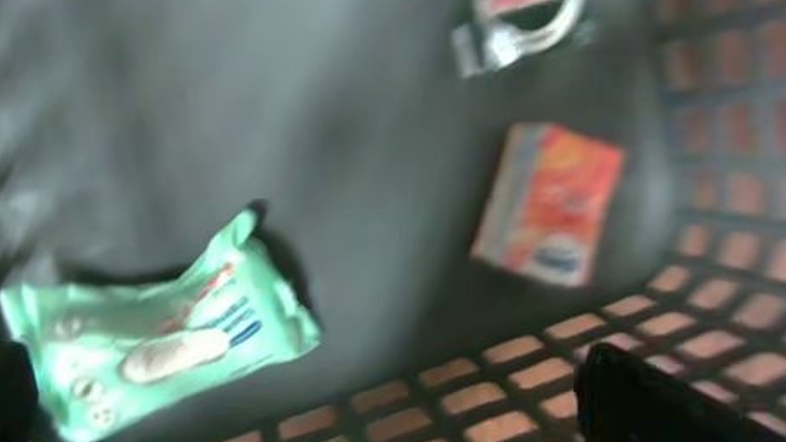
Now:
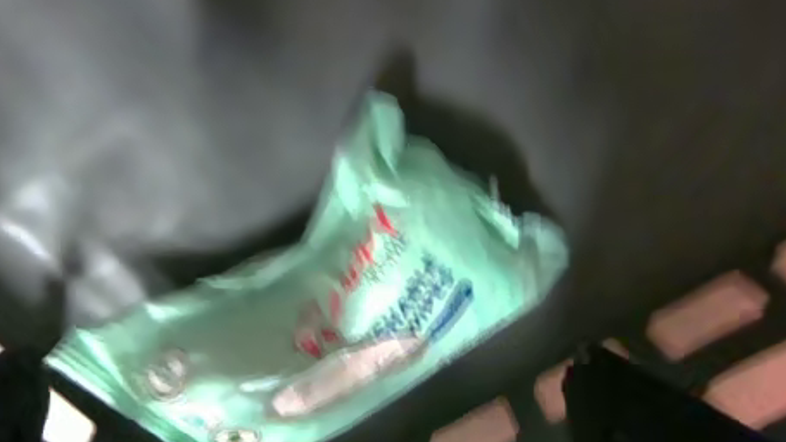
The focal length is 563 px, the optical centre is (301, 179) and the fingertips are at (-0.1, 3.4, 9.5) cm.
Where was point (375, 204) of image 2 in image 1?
[226, 261]
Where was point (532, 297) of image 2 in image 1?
[291, 353]
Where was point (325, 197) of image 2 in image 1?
[198, 259]
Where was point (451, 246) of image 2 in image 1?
[258, 297]
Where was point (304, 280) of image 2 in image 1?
[170, 301]
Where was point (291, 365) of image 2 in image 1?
[150, 335]
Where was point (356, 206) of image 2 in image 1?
[215, 262]
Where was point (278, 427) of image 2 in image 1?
[119, 387]
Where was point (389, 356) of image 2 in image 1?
[206, 349]
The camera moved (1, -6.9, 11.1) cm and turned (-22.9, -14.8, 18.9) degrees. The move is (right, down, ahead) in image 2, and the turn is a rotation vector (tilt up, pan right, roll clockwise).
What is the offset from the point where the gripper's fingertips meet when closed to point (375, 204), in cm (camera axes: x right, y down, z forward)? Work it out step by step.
Same point in image 1: (226, 261)
Lens distortion: small
Corrected for the turn = (226, 261) rotated by (22.9, 14.8, -18.9) degrees = (365, 31)
Disparity in y = 31 − 204 = -173 px
Pixels from centre = 31 − 179 = -148 px
Depth = (focal length × move down − pixels from centre × move ahead) / disparity = (563 × (-6.9) − (-148) × 11.1) / (-173) = (-3884.7 − (-1642.8)) / (-173) = -2241.9 / (-173) = 13.0 cm
Right of the camera = (x − centre x) × depth / focal length = (375 − 301) × 13.0 / 563 = 1.7 cm
Down from the camera = (y − centre y) × depth / focal length = (204 − 179) × 13.0 / 563 = 0.6 cm
Offset = (right, down, depth) − fingertips = (1.7, 0.6, 13.0) − (-0.1, 3.4, 9.5) = (1.8, -2.8, 3.5) cm
Between the fingers? no
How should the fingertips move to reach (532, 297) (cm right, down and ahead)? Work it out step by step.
Same point in image 1: (291, 353)
Lens distortion: small
Corrected for the turn = (291, 353) rotated by (22.9, 14.8, -18.9) degrees = (456, 97)
Disparity in y = 97 − 297 = -200 px
Pixels from centre = 97 − 179 = -82 px
Depth = (focal length × move down − pixels from centre × move ahead) / disparity = (563 × (-6.9) − (-82) × 11.1) / (-200) = (-3884.7 − (-910.2)) / (-200) = -2974.5 / (-200) = 14.9 cm
Right of the camera = (x − centre x) × depth / focal length = (532 − 301) × 14.9 / 563 = 6.1 cm
Down from the camera = (y − centre y) × depth / focal length = (297 − 179) × 14.9 / 563 = 3.1 cm
Offset = (right, down, depth) − fingertips = (6.1, 3.1, 14.9) − (-0.1, 3.4, 9.5) = (6.2, -0.3, 5.4) cm
Between the fingers? no
